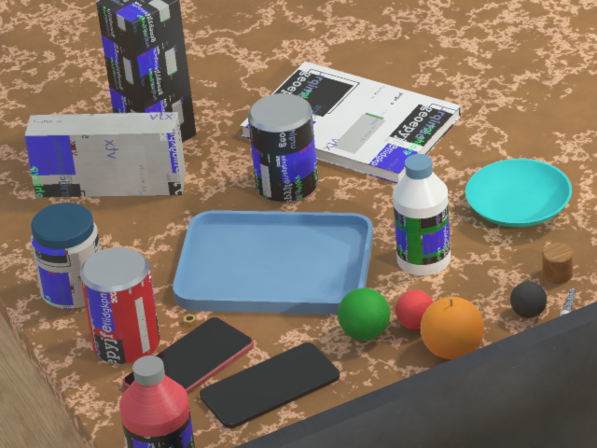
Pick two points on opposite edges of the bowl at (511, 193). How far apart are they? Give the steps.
True span ≈ 12.0 cm
Opposite edges: (465, 193), (571, 193)
Apparent span = 571 - 465 = 106 px
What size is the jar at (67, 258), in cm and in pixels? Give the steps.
True span ≈ 11.7 cm
Opposite edges: (59, 204), (76, 308)
Apparent span = sqrt((76 - 59)^2 + (308 - 204)^2) = 105 px
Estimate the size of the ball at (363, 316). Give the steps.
True span ≈ 5.6 cm
Opposite edges: (363, 287), (363, 340)
Apparent span = 340 - 287 = 53 px
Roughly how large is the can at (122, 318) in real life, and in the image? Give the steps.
True span ≈ 12.6 cm
Opposite edges: (111, 248), (130, 363)
Apparent span = sqrt((130 - 111)^2 + (363 - 248)^2) = 117 px
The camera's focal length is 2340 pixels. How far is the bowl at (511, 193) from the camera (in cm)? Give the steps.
Depth = focal length * true span / apparent span = 2340 * 12.0 / 106 = 264.9 cm
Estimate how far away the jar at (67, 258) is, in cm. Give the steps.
Depth = focal length * true span / apparent span = 2340 * 11.7 / 105 = 260.7 cm
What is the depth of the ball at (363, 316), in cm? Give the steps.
Depth = focal length * true span / apparent span = 2340 * 5.6 / 53 = 247.2 cm
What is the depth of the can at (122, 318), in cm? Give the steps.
Depth = focal length * true span / apparent span = 2340 * 12.6 / 117 = 252.0 cm
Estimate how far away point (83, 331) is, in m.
2.57
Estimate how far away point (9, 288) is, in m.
2.64
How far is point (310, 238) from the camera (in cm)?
266.6
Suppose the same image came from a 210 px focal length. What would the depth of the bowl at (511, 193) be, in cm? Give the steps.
Depth = focal length * true span / apparent span = 210 * 12.0 / 106 = 23.8 cm
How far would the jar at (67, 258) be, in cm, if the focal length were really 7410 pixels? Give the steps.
Depth = focal length * true span / apparent span = 7410 * 11.7 / 105 = 825.7 cm
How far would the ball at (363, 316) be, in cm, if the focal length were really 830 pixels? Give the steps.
Depth = focal length * true span / apparent span = 830 * 5.6 / 53 = 87.7 cm
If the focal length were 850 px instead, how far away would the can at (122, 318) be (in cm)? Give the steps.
Depth = focal length * true span / apparent span = 850 * 12.6 / 117 = 91.5 cm
